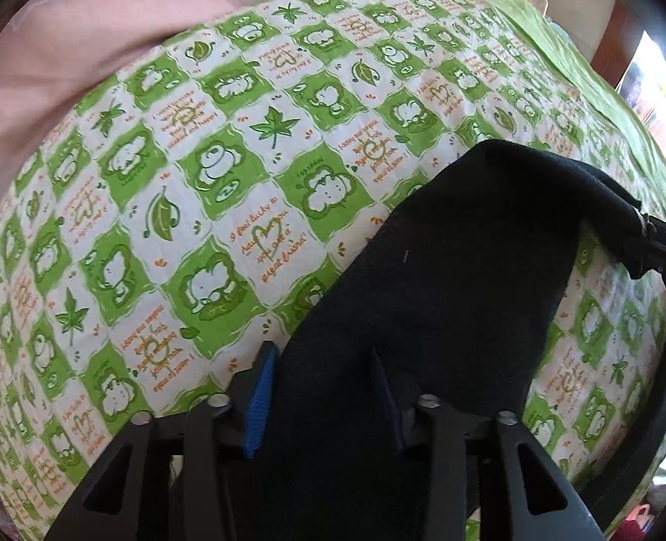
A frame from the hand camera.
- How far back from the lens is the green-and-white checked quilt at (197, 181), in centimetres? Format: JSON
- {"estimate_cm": 12.5}
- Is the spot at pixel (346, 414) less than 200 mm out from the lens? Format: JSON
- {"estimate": true}
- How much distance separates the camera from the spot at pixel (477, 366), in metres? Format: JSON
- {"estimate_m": 0.111}
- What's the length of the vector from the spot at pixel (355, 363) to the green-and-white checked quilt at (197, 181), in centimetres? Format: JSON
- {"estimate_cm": 12.0}
